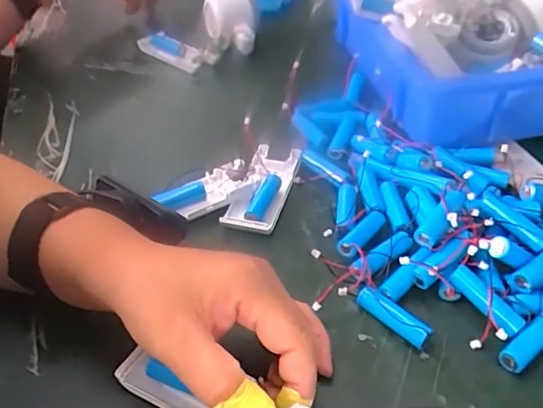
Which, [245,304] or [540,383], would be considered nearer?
[245,304]

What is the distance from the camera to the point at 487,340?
0.334 m

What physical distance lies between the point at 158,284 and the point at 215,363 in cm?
5.1

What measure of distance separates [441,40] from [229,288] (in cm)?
36.9

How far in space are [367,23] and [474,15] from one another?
4.48 inches

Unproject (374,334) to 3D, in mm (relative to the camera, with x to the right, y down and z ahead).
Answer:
(64, 81, 345)

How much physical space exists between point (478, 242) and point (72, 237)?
0.246 m

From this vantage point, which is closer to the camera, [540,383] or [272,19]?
[540,383]

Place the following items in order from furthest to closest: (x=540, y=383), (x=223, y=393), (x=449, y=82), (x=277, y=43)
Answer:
(x=277, y=43)
(x=449, y=82)
(x=540, y=383)
(x=223, y=393)

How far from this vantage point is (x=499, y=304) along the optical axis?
0.342 metres

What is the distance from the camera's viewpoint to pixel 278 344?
266 mm

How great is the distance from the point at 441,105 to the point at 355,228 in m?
0.143

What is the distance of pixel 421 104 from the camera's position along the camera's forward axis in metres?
0.486

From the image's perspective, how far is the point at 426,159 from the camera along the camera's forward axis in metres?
0.434

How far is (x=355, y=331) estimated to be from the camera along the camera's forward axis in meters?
0.348

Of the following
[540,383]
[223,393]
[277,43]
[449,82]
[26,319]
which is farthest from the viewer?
[277,43]

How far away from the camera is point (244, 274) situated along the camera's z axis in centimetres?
27.1

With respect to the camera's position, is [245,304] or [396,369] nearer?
[245,304]

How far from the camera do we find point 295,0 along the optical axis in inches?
29.86

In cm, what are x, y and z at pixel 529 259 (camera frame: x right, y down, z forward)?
(16.8, 3.6, 36.1)

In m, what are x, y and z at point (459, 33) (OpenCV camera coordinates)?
(0.182, -0.165, 0.539)

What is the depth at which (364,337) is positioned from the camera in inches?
13.52

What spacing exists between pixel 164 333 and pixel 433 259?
18.4 cm
